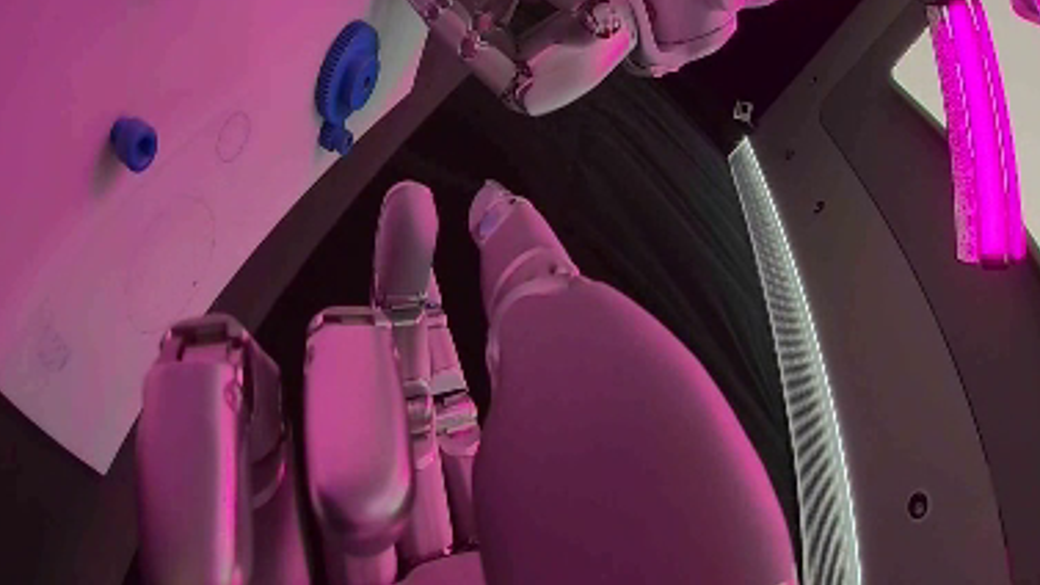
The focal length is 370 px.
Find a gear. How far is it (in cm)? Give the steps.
Pixel: (348, 84)
Edges: (324, 147), (365, 24)
Size in the image = √((365 − 324)² + (147 − 24)²) = 130 px
Actual size ≈ 7.8 cm
Depth = focal length × actual size ÷ size in the image = 370 × 7.8 ÷ 130 = 22.2 cm
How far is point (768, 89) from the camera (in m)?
2.111
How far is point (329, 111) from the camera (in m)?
0.218
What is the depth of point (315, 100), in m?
0.212
